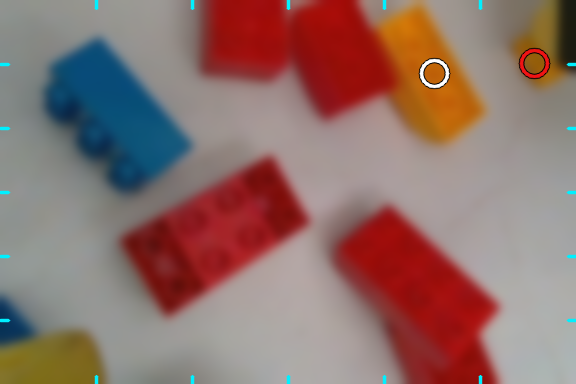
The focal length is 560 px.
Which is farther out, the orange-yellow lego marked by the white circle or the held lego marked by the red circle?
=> The held lego, by depth.
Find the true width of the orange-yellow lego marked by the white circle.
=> Roughly 3.8cm.
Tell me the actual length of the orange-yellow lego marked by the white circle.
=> 6.5cm end to end.
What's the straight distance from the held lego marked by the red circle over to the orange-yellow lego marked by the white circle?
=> My estimate is 7.8cm.
